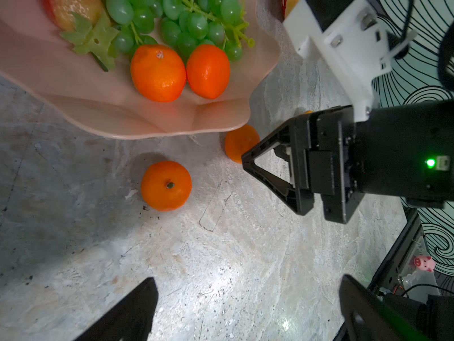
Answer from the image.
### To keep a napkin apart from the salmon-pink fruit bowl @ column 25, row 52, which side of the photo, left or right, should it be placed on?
Right.

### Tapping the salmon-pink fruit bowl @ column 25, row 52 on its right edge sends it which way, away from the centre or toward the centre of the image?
Away from the centre.

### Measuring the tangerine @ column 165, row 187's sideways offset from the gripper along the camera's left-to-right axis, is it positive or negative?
Negative.

